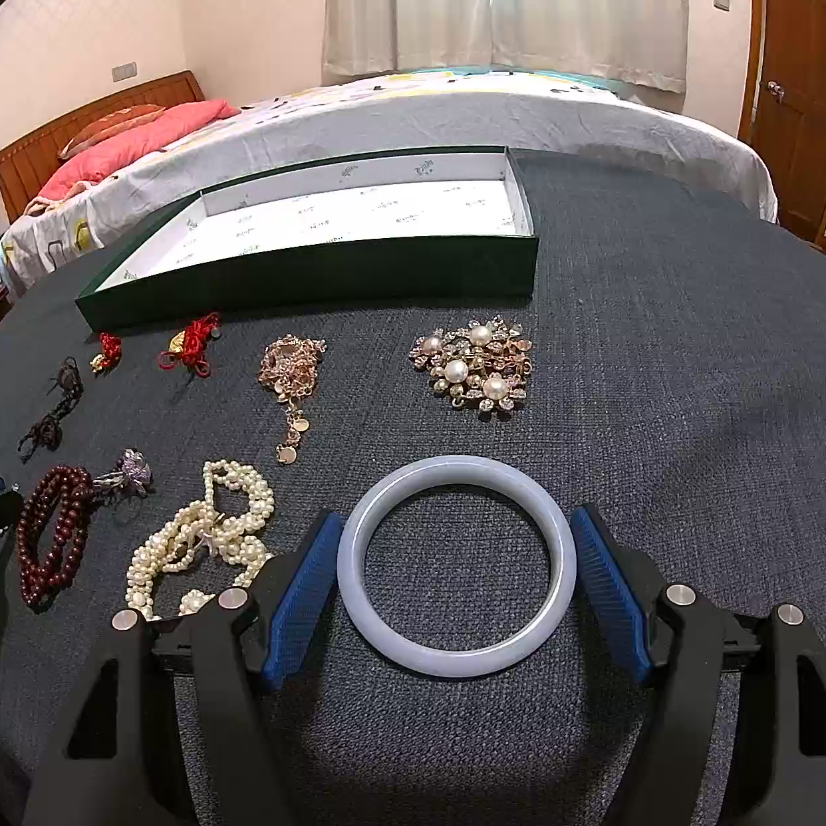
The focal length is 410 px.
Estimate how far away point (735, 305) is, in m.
0.203
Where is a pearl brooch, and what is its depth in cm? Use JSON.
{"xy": [198, 526], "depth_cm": 11.4}
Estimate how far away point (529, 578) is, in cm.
11.1
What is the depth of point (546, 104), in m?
0.427
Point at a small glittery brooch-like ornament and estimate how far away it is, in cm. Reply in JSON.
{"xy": [483, 364], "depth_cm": 15.9}
